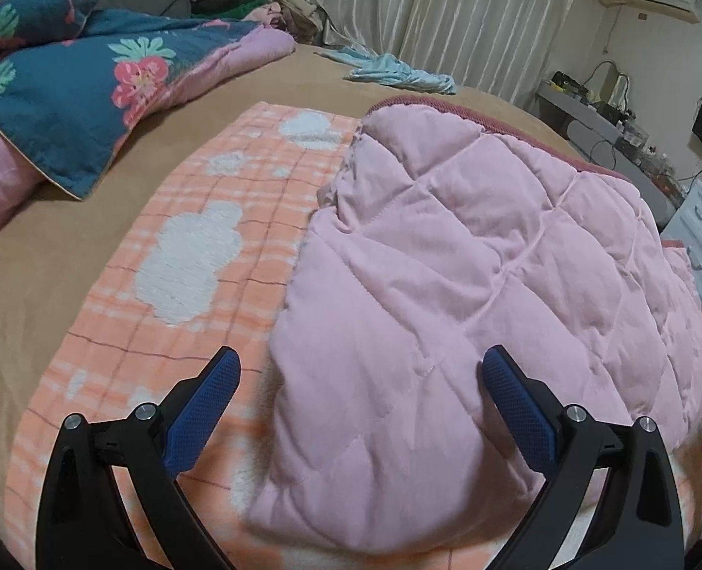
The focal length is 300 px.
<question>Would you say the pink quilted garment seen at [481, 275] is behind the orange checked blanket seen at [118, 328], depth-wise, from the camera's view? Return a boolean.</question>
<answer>False</answer>
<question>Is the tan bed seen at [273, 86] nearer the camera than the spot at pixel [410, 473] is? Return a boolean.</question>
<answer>False</answer>
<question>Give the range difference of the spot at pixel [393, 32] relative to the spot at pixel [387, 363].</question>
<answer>163.7 centimeters.</answer>
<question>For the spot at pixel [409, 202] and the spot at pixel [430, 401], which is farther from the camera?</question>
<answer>The spot at pixel [409, 202].</answer>
